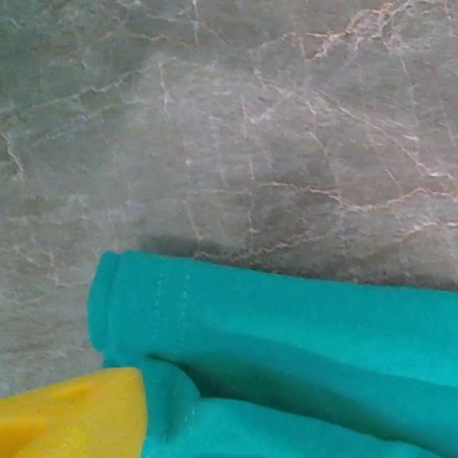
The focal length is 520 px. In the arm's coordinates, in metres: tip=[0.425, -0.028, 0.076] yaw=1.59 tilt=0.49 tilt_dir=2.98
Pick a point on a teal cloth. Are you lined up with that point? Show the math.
Teal cloth: at (295, 389)
Where the gripper would land: (300, 327)
Error right in the image ~ 0.000 m
Error up in the image ~ -0.018 m
Image right, in the arm's axes = (cos(yaw), sin(yaw)) = (cos(1.59), sin(1.59)) = (-0.019, 1.000)
Image up, in the arm's axes = (-sin(yaw), cos(yaw)) = (-1.000, -0.019)
Move = error right * image right + error up * image up = 0.000 * (-0.019, 1.000) + (-0.018) * (-1.000, -0.019) = (0.018, 0.000) m
Target = tip + move = (0.425, -0.028) + (0.018, 0.000) = (0.443, -0.028) m
Length of the move = sqrt(0.018**2 + 0.000**2) = 0.018 m
Lined up (within 0.02 m)? 0.018 < 0.02, so yes
